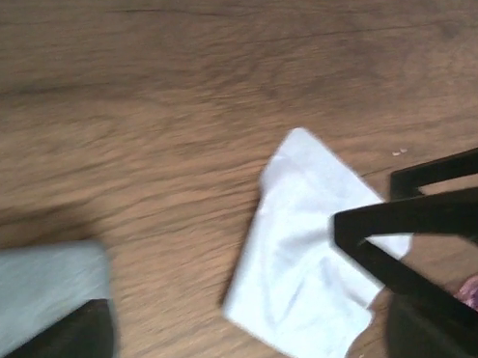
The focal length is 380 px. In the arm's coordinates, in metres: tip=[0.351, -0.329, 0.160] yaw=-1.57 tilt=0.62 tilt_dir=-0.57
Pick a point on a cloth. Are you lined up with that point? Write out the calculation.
Cloth: pixel (298, 294)
Going straight down, the gripper lands at: (164, 256)
Gap right in the image ≈ 0.093 m
Gap up in the image ≈ -0.031 m
Image right, in the arm's axes = (cos(yaw), sin(yaw)) = (cos(-1.57), sin(-1.57)) = (0.001, -1.000)
Image up, in the arm's axes = (-sin(yaw), cos(yaw)) = (1.000, 0.001)
Move = gap right * image right + gap up * image up = 0.093 * (0.001, -1.000) + (-0.031) * (1.000, 0.001) = (-0.031, -0.093) m
New position = tip + move = (0.351, -0.329) + (-0.031, -0.093) = (0.320, -0.422) m
Length of the move = sqrt((-0.031)^2 + (-0.093)^2) = 0.098 m
Lined up (within 0.02 m)? 0.098 >= 0.02, so no
